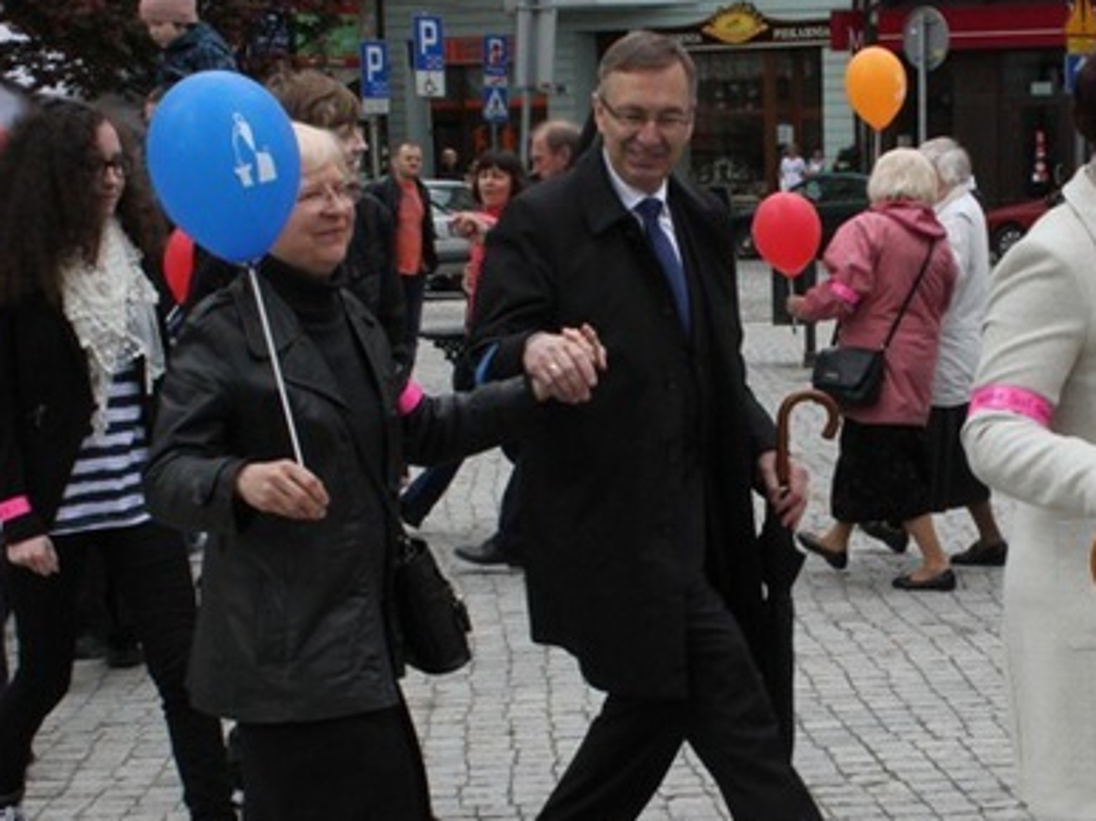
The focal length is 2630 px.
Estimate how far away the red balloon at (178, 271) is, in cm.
801.6
